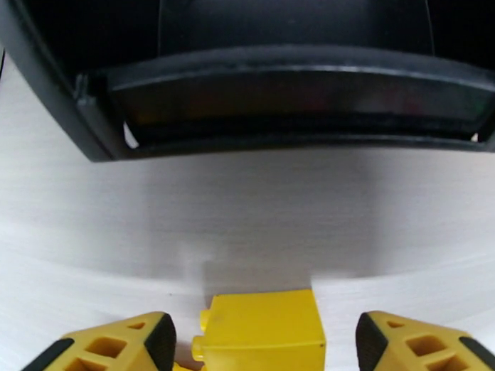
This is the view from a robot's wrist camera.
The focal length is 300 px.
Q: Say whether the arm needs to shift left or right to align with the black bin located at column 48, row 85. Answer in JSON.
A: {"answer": "left"}
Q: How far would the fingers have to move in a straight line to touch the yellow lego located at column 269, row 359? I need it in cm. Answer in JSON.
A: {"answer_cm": 1.4}
